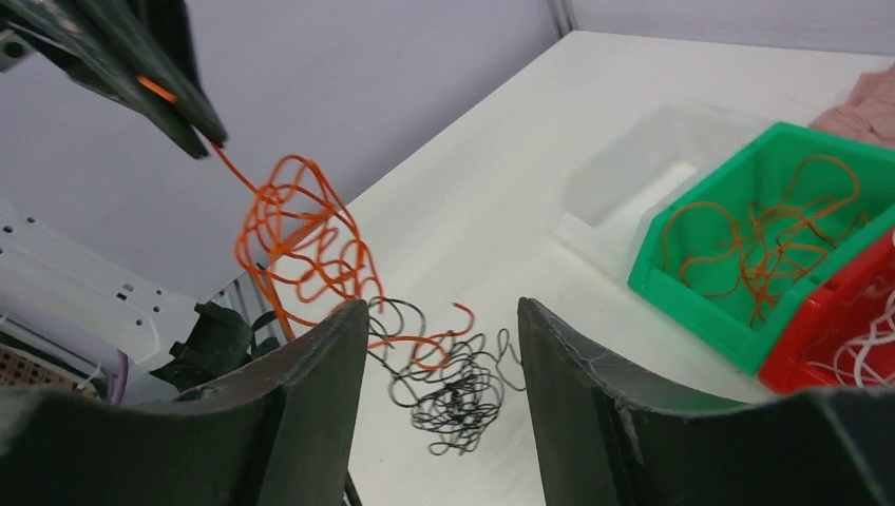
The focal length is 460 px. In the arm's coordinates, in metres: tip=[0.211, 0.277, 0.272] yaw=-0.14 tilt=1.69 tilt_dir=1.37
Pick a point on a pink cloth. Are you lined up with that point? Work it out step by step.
Pink cloth: at (859, 120)
Going straight down, the gripper lands: below the image
Offset right in the image ≈ 0.285 m
Offset up in the image ≈ 0.247 m
Image right, in the arm's axes = (cos(yaw), sin(yaw)) = (cos(-0.14), sin(-0.14)) = (0.990, -0.140)
Image up, in the arm's axes = (-sin(yaw), cos(yaw)) = (0.140, 0.990)
Move = offset right · image right + offset up · image up = 0.285 · (0.990, -0.140) + 0.247 · (0.140, 0.990) = (0.317, 0.205) m
Target = tip + move = (0.211, 0.277) + (0.317, 0.205) = (0.528, 0.482) m
Distance to move = √(0.317² + 0.205²) = 0.378 m
Lined up (within 0.02 m)? 0.378 ≥ 0.02, so no
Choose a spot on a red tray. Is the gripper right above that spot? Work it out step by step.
Red tray: at (834, 316)
Going straight down, the gripper lands: below the image
Offset right in the image ≈ 0.176 m
Offset up in the image ≈ 0.079 m
Image right, in the arm's axes = (cos(yaw), sin(yaw)) = (cos(-0.14), sin(-0.14)) = (0.990, -0.140)
Image up, in the arm's axes = (-sin(yaw), cos(yaw)) = (0.140, 0.990)
Move = offset right · image right + offset up · image up = 0.176 · (0.990, -0.140) + 0.079 · (0.140, 0.990) = (0.185, 0.054) m
Target = tip + move = (0.211, 0.277) + (0.185, 0.054) = (0.396, 0.331) m
Distance to move = √(0.185² + 0.054²) = 0.193 m
Lined up (within 0.02 m)? 0.193 ≥ 0.02, so no
